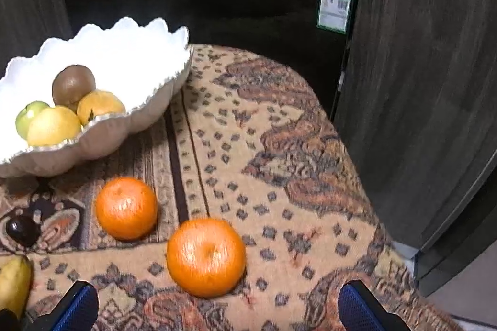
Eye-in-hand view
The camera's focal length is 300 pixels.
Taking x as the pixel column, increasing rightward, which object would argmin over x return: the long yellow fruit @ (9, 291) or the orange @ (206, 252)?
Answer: the long yellow fruit
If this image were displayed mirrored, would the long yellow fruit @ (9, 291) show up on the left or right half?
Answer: right
